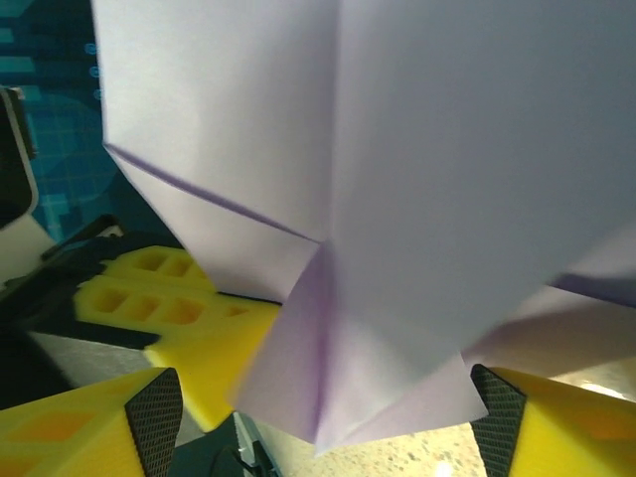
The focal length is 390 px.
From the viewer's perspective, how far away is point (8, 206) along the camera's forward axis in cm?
12.1

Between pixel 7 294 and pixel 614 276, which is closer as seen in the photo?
pixel 614 276

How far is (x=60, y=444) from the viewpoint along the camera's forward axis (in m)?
0.059

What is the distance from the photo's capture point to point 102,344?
0.324 feet

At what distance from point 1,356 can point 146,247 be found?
5.0 cm

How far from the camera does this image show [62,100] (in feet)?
2.046

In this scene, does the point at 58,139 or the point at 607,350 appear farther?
the point at 58,139

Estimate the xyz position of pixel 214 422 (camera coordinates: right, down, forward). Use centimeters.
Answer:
(-2.9, 5.0, 10.8)

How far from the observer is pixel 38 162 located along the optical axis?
24.27 inches

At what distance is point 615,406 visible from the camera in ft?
0.226

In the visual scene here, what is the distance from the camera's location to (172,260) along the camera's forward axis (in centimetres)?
13.0

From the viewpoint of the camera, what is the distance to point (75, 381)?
0.109m

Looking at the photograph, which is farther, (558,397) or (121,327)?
(121,327)

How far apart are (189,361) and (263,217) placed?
4.2cm

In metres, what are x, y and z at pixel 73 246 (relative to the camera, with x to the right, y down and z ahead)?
(-0.090, 0.002, 0.141)

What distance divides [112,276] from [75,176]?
630 mm

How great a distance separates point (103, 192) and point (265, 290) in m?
0.653
